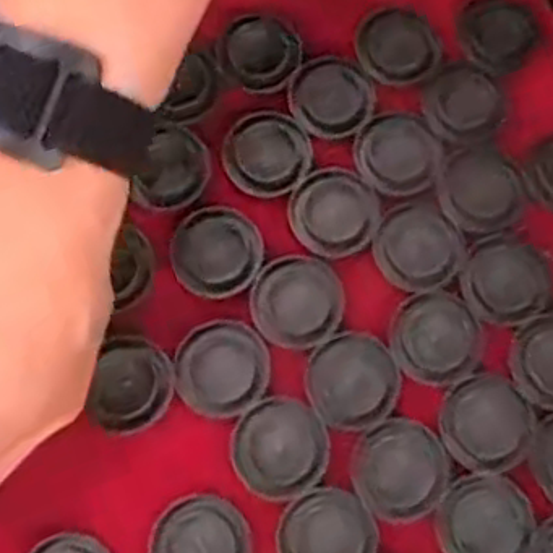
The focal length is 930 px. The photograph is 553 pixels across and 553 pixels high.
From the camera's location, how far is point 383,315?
1.113ft

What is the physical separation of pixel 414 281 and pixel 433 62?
0.088 meters

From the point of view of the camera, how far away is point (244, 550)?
0.325 metres

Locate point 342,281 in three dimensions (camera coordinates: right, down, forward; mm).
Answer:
(24, 1, 342)

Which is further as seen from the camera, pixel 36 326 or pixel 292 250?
pixel 292 250

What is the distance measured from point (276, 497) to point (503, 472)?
0.078m

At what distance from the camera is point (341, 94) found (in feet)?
1.163

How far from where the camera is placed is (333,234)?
345 millimetres

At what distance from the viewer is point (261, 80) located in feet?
1.167

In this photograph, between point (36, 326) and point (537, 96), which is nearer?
point (36, 326)

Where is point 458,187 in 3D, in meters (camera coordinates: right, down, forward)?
(0.069, -0.034, 0.349)

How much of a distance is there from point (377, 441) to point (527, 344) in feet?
0.212

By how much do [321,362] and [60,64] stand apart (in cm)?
14.3

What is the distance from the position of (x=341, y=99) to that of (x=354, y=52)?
21 mm

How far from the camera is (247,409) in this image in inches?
13.14

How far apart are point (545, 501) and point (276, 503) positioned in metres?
0.092

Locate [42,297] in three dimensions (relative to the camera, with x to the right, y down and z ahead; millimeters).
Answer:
(-67, 5, 274)

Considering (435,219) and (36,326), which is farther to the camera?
(435,219)

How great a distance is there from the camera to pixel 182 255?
0.344 metres

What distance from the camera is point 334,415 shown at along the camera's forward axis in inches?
13.17

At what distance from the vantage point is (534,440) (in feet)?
1.087
